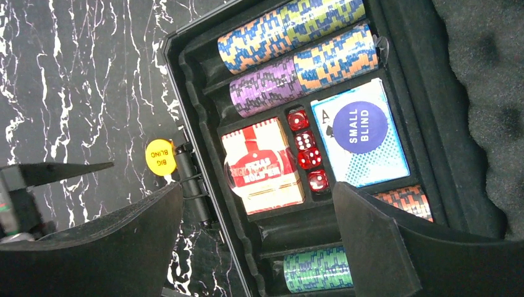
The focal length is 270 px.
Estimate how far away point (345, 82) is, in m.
0.247
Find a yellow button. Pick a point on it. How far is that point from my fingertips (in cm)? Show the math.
Where the fingertips would meet: at (248, 183), depth: about 14.9 cm
Yellow button: at (160, 162), depth: about 35.6 cm
Ahead = object depth - fingertip depth = 35.6 - 14.9 = 20.7 cm
Right of the fingertips: about -12.7 cm
Down from the fingertips: about -0.3 cm
Distance = sqrt(ahead^2 + right^2 + down^2) = sqrt(20.7^2 + (-12.7)^2 + (-0.3)^2) = 24.3 cm
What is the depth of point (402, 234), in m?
0.077
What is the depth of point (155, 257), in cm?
10.8
